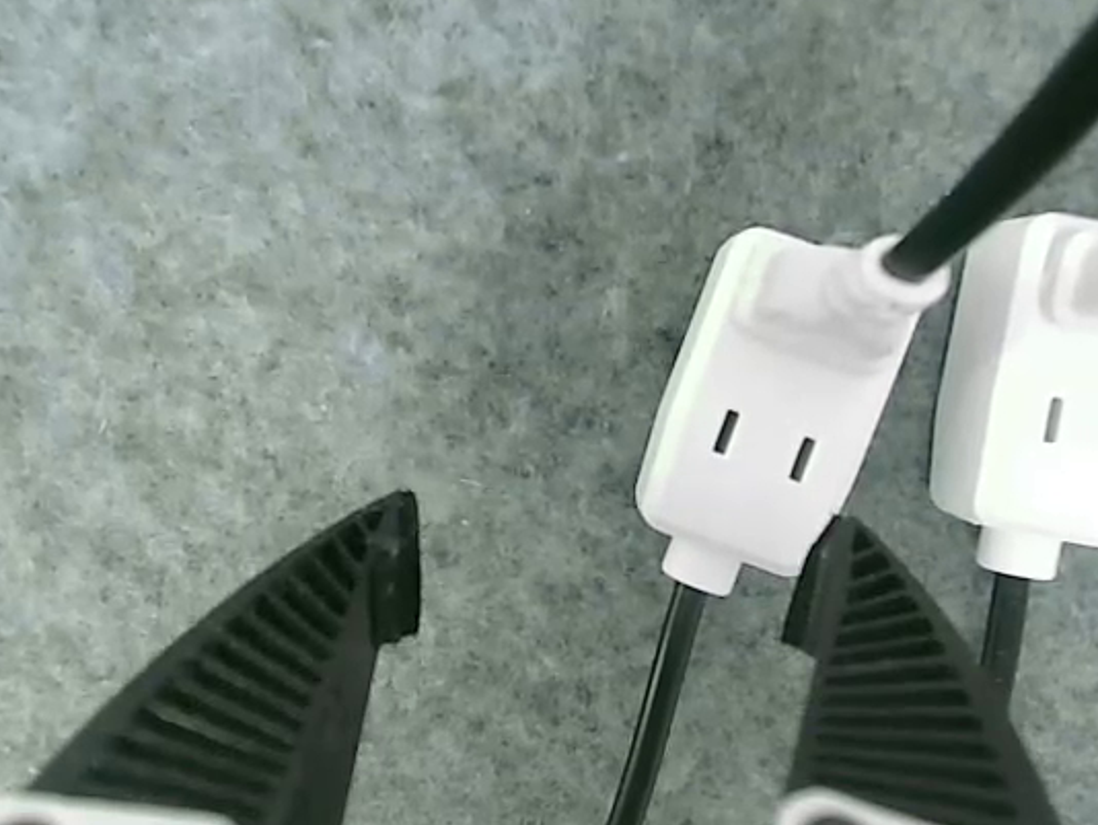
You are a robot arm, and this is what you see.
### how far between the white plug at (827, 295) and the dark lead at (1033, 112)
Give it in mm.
47 millimeters

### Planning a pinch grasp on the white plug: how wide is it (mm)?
31 millimeters

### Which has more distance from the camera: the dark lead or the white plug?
The white plug

